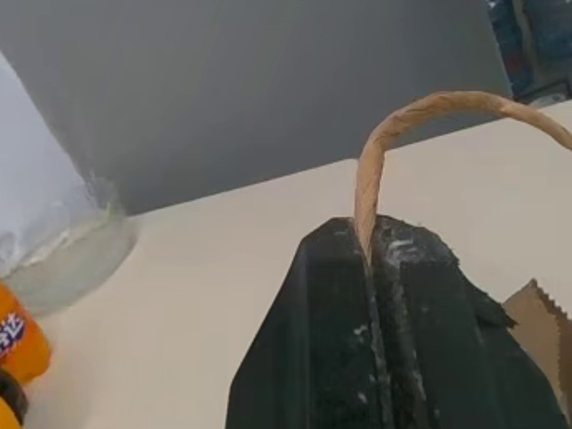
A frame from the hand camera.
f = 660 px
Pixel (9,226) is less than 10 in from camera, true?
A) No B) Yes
A
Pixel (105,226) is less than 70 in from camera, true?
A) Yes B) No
A
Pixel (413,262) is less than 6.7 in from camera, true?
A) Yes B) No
A
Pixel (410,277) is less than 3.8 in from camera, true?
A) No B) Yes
B
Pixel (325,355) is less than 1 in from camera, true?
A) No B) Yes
A
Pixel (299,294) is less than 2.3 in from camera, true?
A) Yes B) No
B
